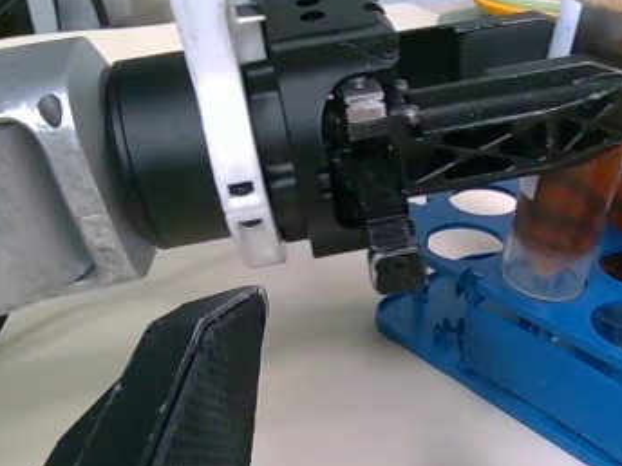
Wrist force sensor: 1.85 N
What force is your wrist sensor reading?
1.85 N
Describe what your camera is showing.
A black and silver robotic gripper is next to a blue rack holding a clear tube with reddish-brown contents, on a pale tabletop.
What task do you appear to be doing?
Handling a tube at a rack.
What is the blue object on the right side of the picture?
A rack with round holes for tubes
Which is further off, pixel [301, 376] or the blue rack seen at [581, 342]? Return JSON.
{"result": "pixel [301, 376]"}
